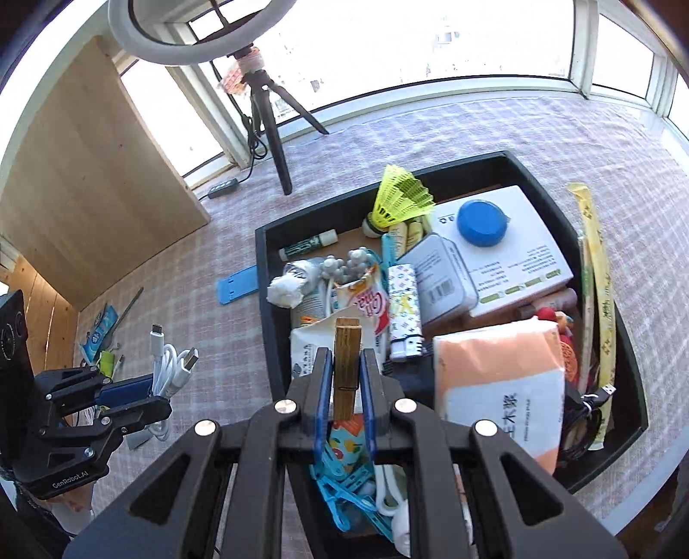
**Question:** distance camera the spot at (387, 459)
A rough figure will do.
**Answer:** 6 cm

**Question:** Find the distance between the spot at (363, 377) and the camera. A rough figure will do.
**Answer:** 10 cm

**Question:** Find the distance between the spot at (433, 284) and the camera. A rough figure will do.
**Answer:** 20 cm

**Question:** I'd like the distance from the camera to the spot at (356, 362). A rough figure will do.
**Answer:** 11 cm

